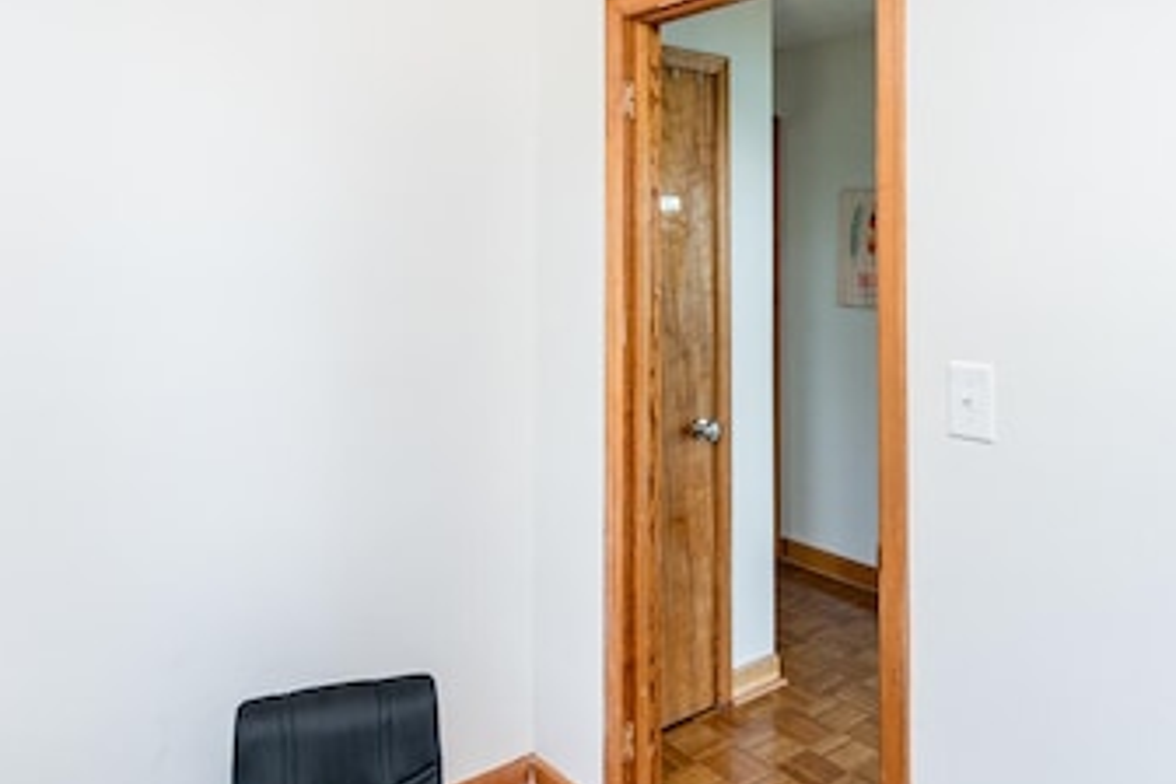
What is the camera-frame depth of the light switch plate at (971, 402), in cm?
156.0
